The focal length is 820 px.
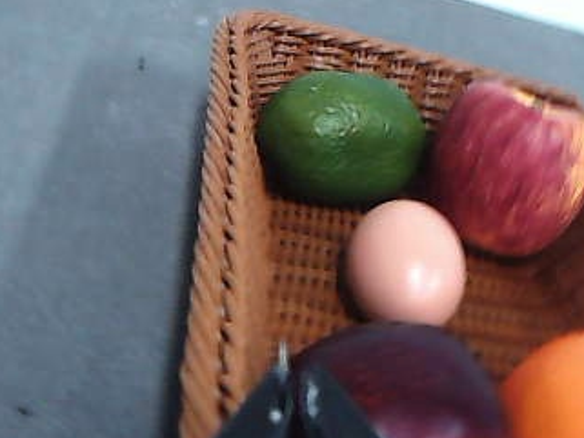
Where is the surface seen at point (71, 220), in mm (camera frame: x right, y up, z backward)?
(-87, -1, -330)

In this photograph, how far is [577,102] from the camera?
0.41 meters

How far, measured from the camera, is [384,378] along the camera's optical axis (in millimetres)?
205

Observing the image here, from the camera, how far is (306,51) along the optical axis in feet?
1.32

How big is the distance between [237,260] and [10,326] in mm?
92

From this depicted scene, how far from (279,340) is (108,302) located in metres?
0.06

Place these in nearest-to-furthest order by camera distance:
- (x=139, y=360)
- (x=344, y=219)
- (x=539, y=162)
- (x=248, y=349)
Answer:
1. (x=248, y=349)
2. (x=139, y=360)
3. (x=539, y=162)
4. (x=344, y=219)

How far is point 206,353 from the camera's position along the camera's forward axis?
0.20 metres

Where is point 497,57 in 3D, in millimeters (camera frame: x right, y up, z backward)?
(160, 127, -640)

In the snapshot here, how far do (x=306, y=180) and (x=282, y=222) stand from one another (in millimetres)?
21

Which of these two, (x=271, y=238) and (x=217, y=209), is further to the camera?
(x=271, y=238)

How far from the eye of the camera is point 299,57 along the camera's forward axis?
40.3 cm

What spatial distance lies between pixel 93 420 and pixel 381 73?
0.755 ft

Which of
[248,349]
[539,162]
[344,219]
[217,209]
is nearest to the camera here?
[248,349]

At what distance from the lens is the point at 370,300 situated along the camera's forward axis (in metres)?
0.29

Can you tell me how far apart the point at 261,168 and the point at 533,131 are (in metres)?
0.12

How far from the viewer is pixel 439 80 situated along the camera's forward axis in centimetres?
41.5

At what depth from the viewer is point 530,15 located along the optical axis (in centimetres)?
74.7

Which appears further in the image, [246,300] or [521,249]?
[521,249]

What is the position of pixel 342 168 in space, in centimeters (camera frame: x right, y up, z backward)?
(2.1, 2.1, -34.6)

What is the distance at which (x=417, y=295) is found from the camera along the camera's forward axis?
286 millimetres

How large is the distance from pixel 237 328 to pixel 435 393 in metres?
0.05
